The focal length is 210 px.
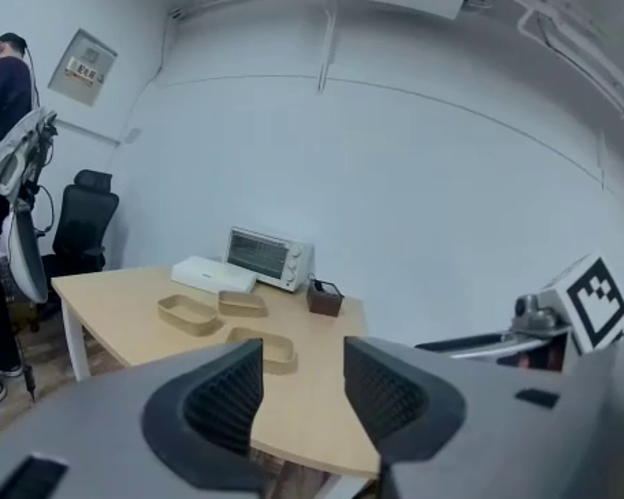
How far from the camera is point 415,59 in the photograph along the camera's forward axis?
1.029 meters

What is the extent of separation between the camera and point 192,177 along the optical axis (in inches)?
53.89

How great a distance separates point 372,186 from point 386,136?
339mm

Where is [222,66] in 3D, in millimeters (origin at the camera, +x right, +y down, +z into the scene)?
(-755, -1564, 1283)

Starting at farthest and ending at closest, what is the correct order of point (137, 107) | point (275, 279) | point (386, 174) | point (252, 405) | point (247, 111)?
point (137, 107), point (247, 111), point (386, 174), point (275, 279), point (252, 405)

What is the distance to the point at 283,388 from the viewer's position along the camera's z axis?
1.305 ft

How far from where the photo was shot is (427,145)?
42.36 inches

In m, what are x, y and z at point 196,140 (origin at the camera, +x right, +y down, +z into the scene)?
(-0.908, -0.857, 1.350)

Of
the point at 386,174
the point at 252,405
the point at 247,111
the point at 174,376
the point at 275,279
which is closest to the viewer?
the point at 174,376

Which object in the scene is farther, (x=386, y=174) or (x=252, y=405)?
(x=386, y=174)

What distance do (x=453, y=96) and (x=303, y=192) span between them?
47.98 inches

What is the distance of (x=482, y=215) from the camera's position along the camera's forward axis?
41.05 inches

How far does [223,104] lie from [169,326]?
5.249 ft

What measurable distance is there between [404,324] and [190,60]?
2.854 m

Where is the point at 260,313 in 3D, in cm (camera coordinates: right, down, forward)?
(-17.6, 22.5, 68.8)

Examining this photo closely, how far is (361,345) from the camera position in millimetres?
106

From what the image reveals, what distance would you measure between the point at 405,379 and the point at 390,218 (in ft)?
3.862

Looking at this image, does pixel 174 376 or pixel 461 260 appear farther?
pixel 461 260

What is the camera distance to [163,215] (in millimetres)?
1437

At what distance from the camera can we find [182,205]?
1.396 meters

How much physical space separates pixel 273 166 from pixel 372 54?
3.641 feet

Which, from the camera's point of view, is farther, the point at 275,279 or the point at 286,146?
the point at 286,146

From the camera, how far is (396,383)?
7.5cm
